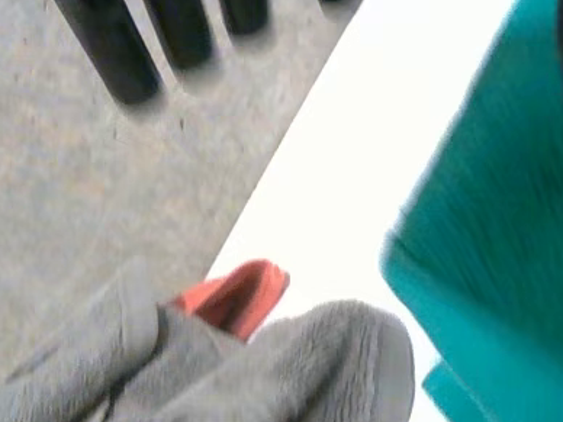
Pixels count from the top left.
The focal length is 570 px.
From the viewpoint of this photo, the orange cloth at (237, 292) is 39.4 centimetres away.
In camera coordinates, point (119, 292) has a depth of 38.0 centimetres.
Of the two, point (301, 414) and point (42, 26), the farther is point (42, 26).
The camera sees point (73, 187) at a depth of 58.5 centimetres.
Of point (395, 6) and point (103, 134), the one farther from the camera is point (103, 134).
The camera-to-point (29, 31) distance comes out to 54.7 centimetres.
